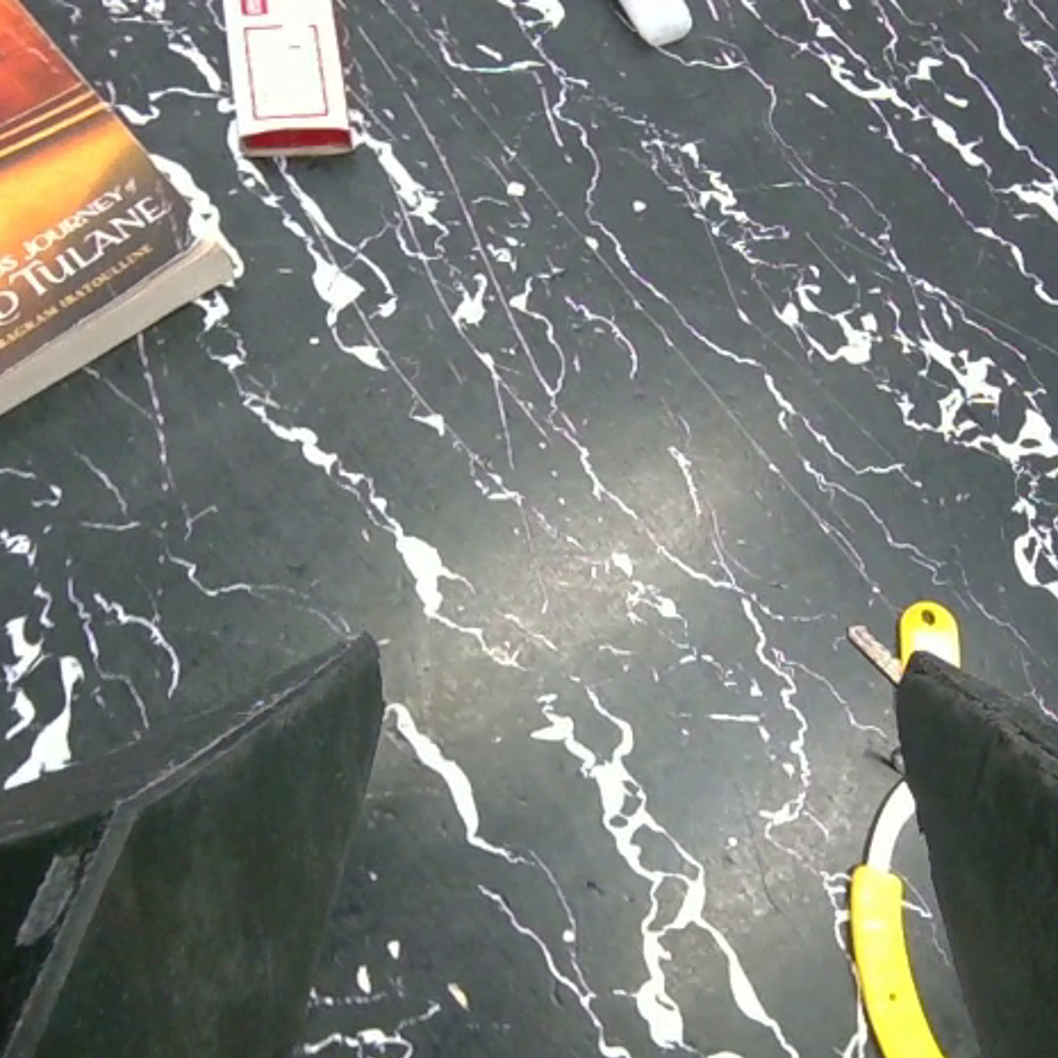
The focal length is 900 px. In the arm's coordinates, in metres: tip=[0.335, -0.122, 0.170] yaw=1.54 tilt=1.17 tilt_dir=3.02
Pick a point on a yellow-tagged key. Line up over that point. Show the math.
Yellow-tagged key: at (924, 626)
Where the gripper would land: (531, 740)
Error right in the picture ≈ 0.143 m
Error up in the picture ≈ 0.044 m
Picture right, in the arm's axes = (cos(yaw), sin(yaw)) = (cos(1.54), sin(1.54)) = (0.031, 1.000)
Picture up, in the arm's axes = (-sin(yaw), cos(yaw)) = (-1.000, 0.031)
Move = error right * picture right + error up * picture up = 0.143 * (0.031, 1.000) + 0.044 * (-1.000, 0.031) = (-0.040, 0.144) m
New position = tip + move = (0.335, -0.122) + (-0.040, 0.144) = (0.295, 0.022) m
Distance to move = sqrt((-0.040)^2 + 0.144^2) = 0.149 m
Lined up before moving (within 0.02 m)? 0.149 >= 0.02, so no
